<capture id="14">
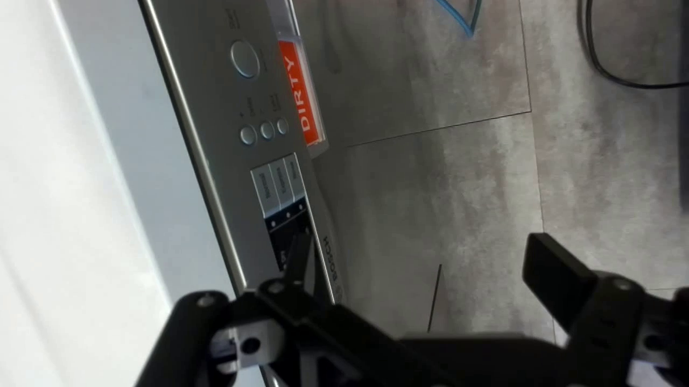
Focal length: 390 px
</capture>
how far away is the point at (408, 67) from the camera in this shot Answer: 909 mm
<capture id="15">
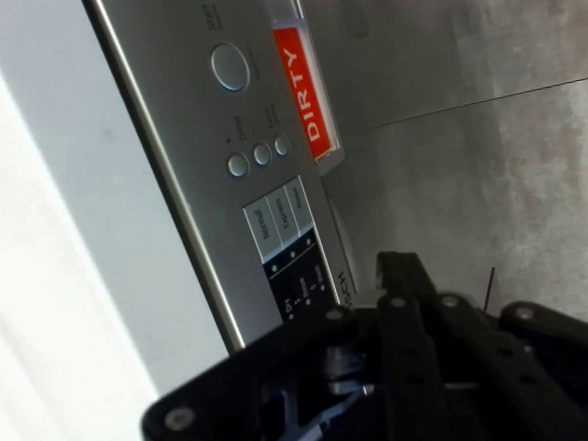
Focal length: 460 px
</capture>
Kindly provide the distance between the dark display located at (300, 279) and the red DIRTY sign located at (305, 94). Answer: 112 mm
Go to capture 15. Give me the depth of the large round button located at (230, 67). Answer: 209 mm
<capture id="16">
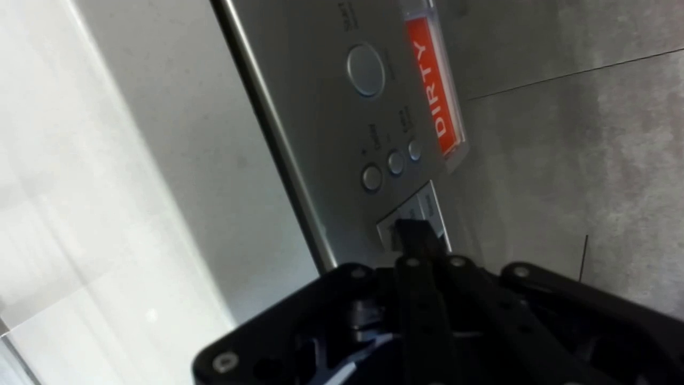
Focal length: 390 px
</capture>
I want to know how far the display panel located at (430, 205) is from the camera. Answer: 192 mm
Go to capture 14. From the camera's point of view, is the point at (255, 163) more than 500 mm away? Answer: no
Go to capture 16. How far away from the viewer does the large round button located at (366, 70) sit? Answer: 162 mm
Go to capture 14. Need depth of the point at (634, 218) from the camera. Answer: 883 mm
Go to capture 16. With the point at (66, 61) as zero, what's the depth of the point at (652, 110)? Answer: 624 mm
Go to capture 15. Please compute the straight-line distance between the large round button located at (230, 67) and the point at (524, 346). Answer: 167 mm
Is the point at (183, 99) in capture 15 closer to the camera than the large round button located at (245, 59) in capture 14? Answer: yes
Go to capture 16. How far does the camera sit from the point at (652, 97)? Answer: 717 mm
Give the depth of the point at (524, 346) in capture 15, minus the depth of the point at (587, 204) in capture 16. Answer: -746 mm
